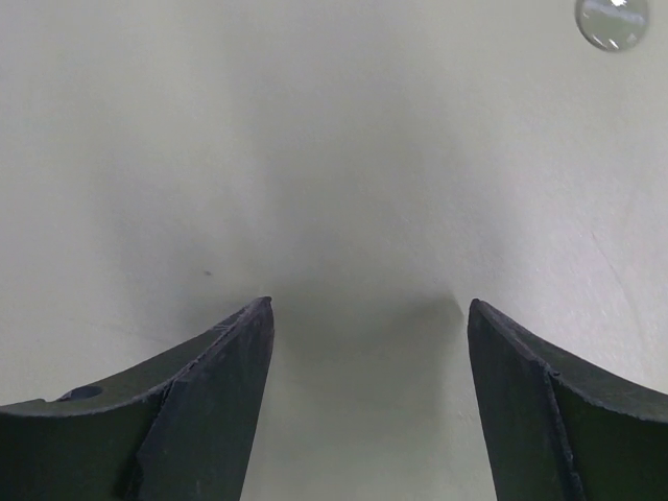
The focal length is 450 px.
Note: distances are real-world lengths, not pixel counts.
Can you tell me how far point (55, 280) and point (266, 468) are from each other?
3.82 inches

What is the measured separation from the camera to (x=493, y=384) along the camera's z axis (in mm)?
116

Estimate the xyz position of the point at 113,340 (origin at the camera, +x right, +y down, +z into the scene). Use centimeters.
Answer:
(-7.5, 3.1, 16.0)

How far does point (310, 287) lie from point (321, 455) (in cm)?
6.0

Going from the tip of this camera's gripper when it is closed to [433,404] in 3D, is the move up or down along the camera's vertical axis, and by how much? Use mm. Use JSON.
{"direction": "down", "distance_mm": 37}

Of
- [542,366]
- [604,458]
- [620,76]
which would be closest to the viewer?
[604,458]

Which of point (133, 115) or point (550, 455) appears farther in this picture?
point (133, 115)

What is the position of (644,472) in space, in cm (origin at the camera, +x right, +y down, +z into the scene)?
(3.9, 2.8, 5.2)

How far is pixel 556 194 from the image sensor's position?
0.158 metres

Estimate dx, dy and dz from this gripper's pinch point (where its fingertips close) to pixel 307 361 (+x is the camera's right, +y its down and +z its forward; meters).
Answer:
(-0.021, 0.020, 0.012)

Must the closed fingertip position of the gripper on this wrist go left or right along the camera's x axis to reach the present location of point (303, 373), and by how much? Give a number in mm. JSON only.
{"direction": "left", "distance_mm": 22}

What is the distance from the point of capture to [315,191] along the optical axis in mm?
159

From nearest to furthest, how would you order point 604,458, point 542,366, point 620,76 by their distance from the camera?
point 604,458 < point 542,366 < point 620,76

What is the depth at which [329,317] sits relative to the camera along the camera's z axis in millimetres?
160

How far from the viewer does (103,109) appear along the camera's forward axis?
0.522 ft

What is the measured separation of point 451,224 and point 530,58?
0.067 meters

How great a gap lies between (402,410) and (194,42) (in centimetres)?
14.7

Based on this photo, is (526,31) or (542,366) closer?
(542,366)

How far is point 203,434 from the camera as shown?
0.292ft

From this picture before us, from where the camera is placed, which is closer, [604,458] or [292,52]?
[604,458]

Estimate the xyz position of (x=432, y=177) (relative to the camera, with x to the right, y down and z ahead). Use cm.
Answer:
(3.5, -2.6, 15.9)

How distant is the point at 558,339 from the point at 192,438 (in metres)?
0.131

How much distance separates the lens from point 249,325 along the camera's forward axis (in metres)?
0.121

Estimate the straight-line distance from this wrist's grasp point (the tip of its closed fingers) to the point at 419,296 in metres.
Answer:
0.022

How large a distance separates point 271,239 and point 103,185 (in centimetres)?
5.9

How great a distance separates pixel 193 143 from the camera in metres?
0.159

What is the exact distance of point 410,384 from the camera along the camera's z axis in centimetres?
16.0
